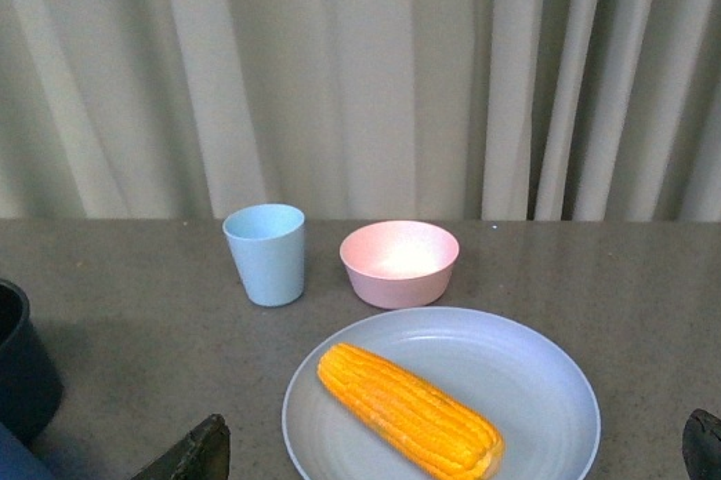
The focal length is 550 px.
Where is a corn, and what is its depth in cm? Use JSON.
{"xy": [444, 436], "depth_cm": 35.2}
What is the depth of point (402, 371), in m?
0.400
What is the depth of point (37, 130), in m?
0.712
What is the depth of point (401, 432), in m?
0.368
